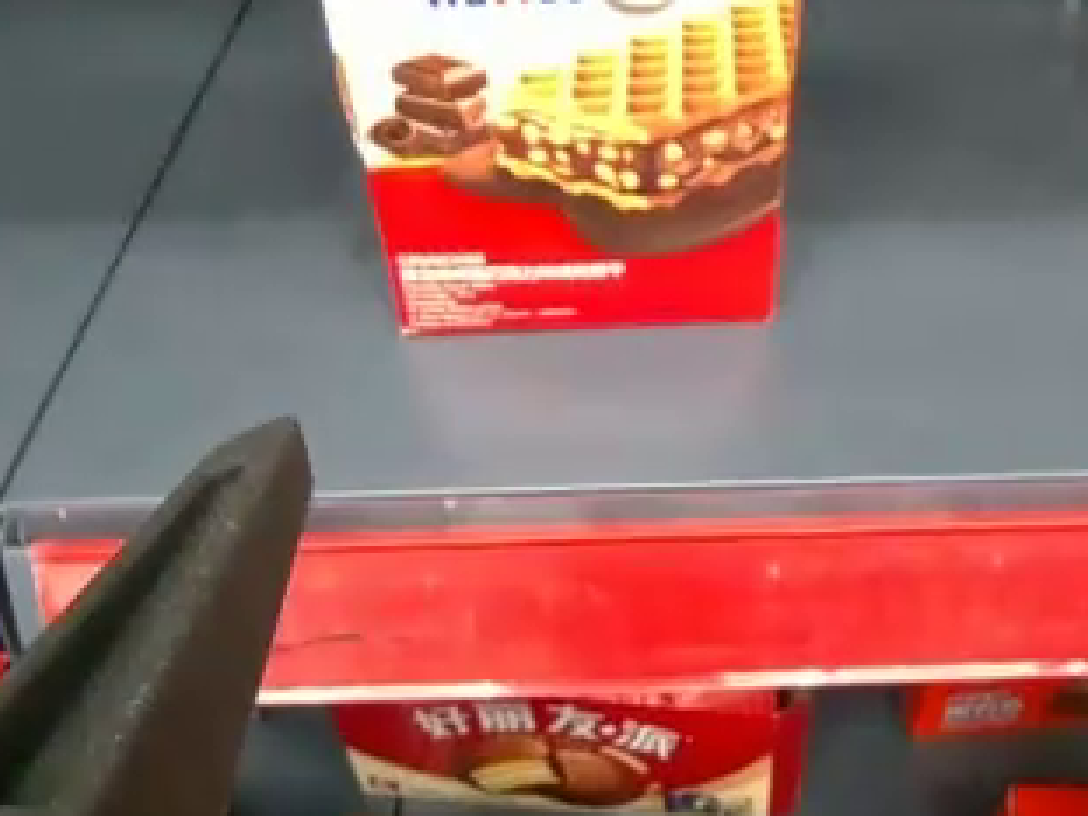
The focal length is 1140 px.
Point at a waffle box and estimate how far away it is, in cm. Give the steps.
Position in the image: (561, 78)
Edges: (344, 101), (792, 101)
Size in the image = 792 - 344 = 448 px
Physical size: about 9.2 cm
Distance from the camera = focal length * physical size / size in the image = 1140 * 9.2 / 448 = 23.4 cm
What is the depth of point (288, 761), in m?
0.622
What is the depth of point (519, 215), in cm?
25.2
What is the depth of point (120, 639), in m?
0.088
